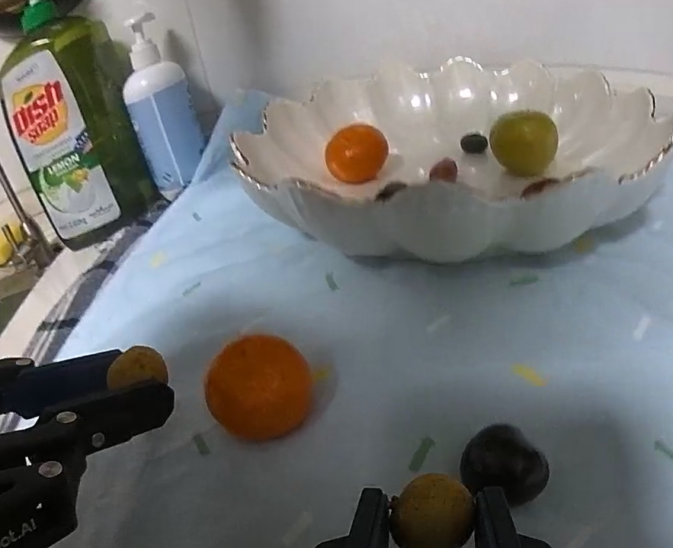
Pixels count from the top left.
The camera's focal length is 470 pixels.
1. Please tell me the depth of the spot at (x=672, y=29) as seen from the camera. (in millimetres)
337 millimeters.
2. I want to know how far the spot at (x=442, y=39) is from the camera. (in millimetres)
397 millimeters.
3. Who's closer to the camera, the spot at (x=552, y=101) or the spot at (x=437, y=188)?
The spot at (x=437, y=188).
4. Is the spot at (x=337, y=109) nearer the camera than the spot at (x=264, y=459) is? (yes/no)
No.
5. Estimate how far from the lens the spot at (x=126, y=386) is. (in millimetres)
154 millimeters.
6. Roughly how far is the spot at (x=672, y=29) from the spot at (x=264, y=459) in the actual scene? (in millimetres)
507 millimeters.
7. Measure the straight-line distance from the spot at (x=337, y=109) to the spot at (x=437, y=188). (in millimetres)
237 millimeters.
